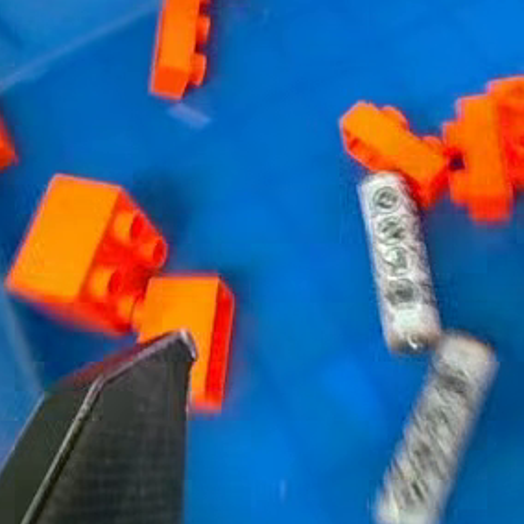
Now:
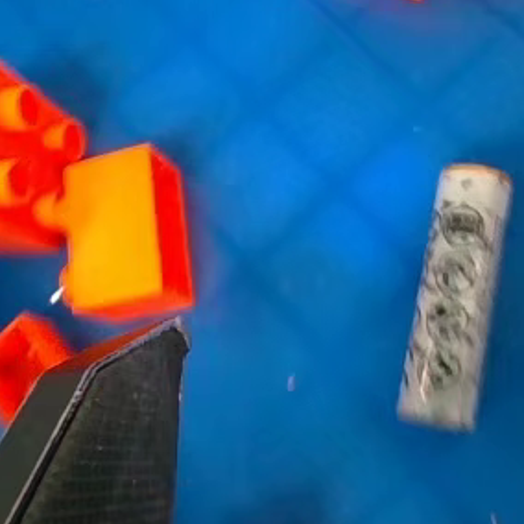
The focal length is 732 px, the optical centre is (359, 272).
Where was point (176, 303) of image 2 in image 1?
[209, 403]
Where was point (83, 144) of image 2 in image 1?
[164, 258]
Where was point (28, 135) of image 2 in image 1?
[129, 247]
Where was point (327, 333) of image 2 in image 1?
[318, 457]
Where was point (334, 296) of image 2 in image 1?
[331, 429]
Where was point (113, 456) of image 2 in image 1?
on the gripper
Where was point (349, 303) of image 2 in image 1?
[341, 438]
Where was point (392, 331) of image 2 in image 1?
[369, 469]
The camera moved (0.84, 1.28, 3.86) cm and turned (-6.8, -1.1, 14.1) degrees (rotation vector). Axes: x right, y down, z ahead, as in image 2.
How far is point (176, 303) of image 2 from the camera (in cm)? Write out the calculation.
Same point in image 1: (209, 403)
Lens distortion: small
Without the rotation = (209, 403) rotated by (6.8, 1.1, -14.1) degrees = (251, 345)
Parallax in x = 251 - 176 = 75 px
Pixels from centre = 251 - 359 = -108 px
Depth = (focal length * move right - pixels from centre * move ahead) / parallax = (732 * 0.84 - (-108) * 3.86) / 75 = (614.88 - (-416.88)) / 75 = 1031.76 / 75 = 13.8 cm
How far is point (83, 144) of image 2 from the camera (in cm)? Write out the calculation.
Same point in image 1: (164, 258)
Lens distortion: small
Without the rotation = (164, 258) rotated by (6.8, 1.1, -14.1) degrees = (170, 218)
Parallax in x = 170 - 83 = 87 px
Pixels from centre = 170 - 359 = -189 px
Depth = (focal length * move right - pixels from centre * move ahead) / parallax = (732 * 0.84 - (-189) * 3.86) / 87 = (614.88 - (-729.54)) / 87 = 1344.42 / 87 = 15.5 cm
